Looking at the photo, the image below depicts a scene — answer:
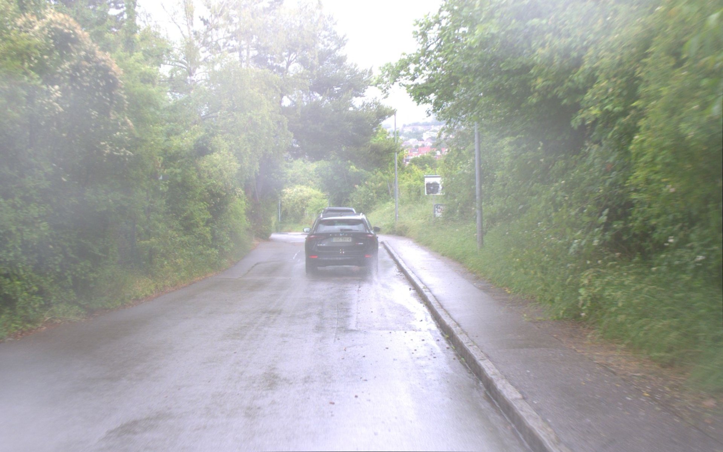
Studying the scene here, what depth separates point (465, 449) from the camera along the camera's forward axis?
880cm

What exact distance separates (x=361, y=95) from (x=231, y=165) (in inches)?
1064

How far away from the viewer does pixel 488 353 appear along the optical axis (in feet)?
43.0

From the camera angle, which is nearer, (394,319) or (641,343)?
(641,343)

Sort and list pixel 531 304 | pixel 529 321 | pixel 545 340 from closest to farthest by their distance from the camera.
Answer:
pixel 545 340, pixel 529 321, pixel 531 304

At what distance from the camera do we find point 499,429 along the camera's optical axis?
9.48 m

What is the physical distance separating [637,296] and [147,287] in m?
12.2

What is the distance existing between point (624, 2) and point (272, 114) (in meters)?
25.7

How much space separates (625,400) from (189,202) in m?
20.3

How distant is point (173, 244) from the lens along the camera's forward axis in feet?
79.7

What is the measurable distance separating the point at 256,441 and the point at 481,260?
63.9 ft

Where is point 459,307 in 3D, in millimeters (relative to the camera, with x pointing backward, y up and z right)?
(-18155, -1209, 1406)

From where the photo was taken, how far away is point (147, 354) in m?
13.9

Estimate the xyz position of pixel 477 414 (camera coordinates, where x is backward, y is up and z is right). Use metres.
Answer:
(-10.18, -1.51, 0.93)

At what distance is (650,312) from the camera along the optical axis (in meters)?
11.8

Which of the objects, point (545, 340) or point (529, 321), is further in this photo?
point (529, 321)

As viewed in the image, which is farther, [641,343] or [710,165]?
[641,343]

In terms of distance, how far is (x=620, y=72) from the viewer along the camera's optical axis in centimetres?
971

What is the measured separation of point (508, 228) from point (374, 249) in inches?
123

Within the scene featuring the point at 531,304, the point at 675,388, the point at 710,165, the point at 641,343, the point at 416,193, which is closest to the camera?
the point at 710,165

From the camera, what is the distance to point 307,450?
28.2 ft

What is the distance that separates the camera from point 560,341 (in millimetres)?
13619

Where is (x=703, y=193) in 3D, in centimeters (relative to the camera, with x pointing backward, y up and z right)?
(-885, 19, 236)
